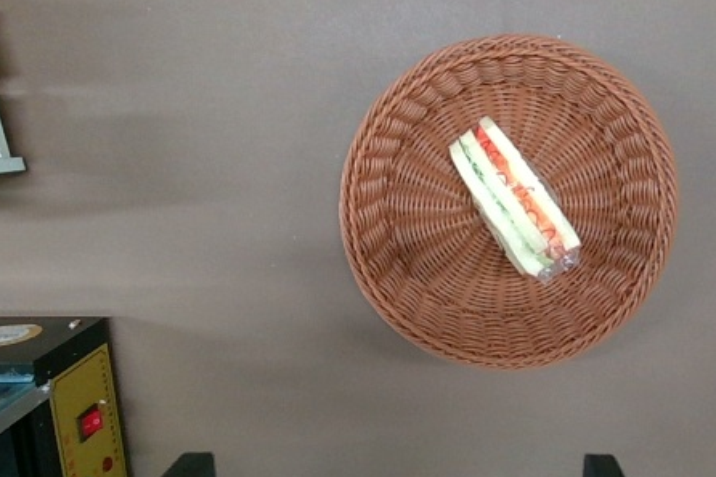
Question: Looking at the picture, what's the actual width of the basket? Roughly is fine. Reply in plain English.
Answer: For the basket, the width is 29 cm.

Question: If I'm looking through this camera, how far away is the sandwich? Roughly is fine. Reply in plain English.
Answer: The depth at the sandwich is 50 cm.

